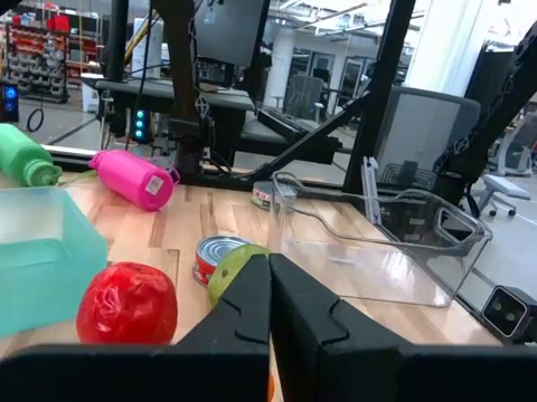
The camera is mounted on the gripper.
> To push the apple near (126, 314) toward the can near (214, 247), which side of the apple near (126, 314) does my hand go on, right or left, from the camera's view?
left
> Tap the can near (214, 247) on its side farthest from the apple near (126, 314). Does it scoot left or right as the camera sees it?
left
> Using a depth slice that isolates whichever of the pink bottle near (139, 180) and the apple near (126, 314) is nearer, would the slice contain the apple near (126, 314)?
yes
> With two side-by-side cameras at this spot, which would have the smaller pixel offset between views: the apple near (126, 314) or the pink bottle near (139, 180)?
the pink bottle
